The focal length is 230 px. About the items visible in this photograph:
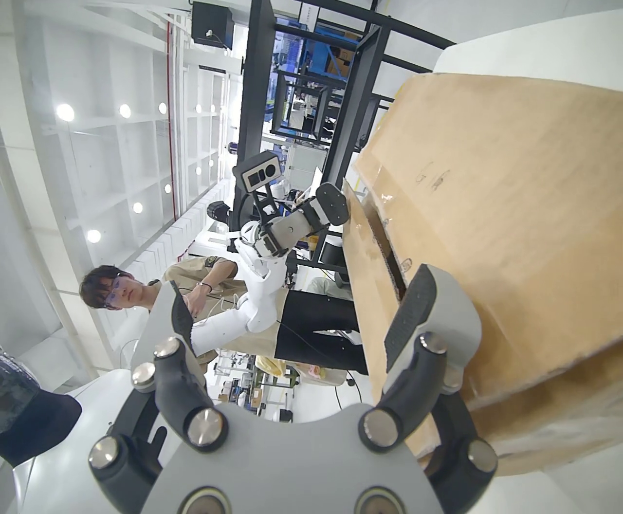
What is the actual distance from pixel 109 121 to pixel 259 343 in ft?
14.998

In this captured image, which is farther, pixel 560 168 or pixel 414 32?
pixel 414 32

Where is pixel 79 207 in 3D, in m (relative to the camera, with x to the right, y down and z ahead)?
(-3.468, -0.677, 3.301)

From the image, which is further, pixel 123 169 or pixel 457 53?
pixel 123 169

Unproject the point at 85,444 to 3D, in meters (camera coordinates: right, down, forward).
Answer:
(-0.353, 0.297, 0.328)

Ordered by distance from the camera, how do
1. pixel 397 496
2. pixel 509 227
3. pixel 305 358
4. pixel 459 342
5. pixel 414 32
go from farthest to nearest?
pixel 305 358, pixel 414 32, pixel 509 227, pixel 459 342, pixel 397 496

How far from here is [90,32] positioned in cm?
273.0

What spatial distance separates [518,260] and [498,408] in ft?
0.196

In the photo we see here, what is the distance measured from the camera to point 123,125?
378.3 cm

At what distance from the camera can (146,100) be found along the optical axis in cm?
410.1

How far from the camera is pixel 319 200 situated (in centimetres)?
32.0

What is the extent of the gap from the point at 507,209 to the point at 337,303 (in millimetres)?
979

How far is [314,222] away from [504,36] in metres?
0.396

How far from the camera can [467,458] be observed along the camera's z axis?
0.201 feet

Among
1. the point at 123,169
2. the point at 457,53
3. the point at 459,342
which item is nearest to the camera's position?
the point at 459,342

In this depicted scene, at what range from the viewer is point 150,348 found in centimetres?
8.1

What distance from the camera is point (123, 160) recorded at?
394.4 cm

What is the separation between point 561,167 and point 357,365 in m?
1.109

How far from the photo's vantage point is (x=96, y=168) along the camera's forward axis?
3.481 metres

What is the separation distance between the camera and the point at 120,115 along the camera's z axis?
3.665m

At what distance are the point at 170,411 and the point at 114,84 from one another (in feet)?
17.200

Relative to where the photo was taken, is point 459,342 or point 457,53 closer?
point 459,342

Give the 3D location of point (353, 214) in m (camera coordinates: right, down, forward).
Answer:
(0.054, -0.049, 0.312)
